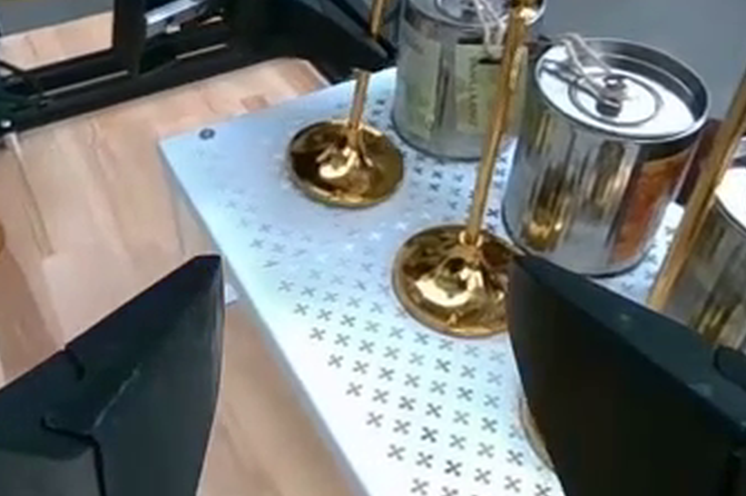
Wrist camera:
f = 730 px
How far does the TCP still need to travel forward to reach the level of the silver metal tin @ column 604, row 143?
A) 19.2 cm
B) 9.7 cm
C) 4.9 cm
A

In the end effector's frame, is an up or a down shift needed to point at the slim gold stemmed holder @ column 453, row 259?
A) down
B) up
A

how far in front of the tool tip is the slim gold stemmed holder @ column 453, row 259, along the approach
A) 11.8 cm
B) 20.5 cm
B

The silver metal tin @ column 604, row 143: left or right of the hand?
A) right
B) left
A

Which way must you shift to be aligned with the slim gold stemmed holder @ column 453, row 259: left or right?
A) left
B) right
B

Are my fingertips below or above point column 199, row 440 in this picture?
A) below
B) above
B

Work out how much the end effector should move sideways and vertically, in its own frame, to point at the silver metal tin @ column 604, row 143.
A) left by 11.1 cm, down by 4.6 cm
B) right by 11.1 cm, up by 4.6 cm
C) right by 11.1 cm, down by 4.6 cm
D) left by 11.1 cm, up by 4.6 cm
C

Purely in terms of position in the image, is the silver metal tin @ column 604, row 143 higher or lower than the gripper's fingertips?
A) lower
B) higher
B

